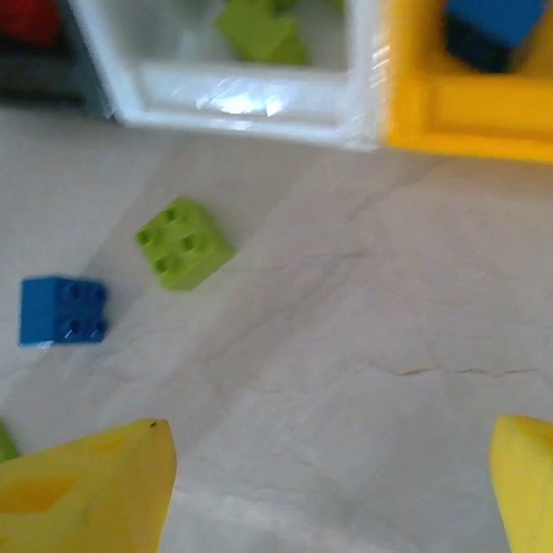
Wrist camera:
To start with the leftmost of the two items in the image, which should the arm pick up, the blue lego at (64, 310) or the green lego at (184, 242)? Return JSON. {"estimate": "the blue lego"}
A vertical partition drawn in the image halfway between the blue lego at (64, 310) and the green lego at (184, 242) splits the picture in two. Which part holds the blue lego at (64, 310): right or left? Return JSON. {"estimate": "left"}
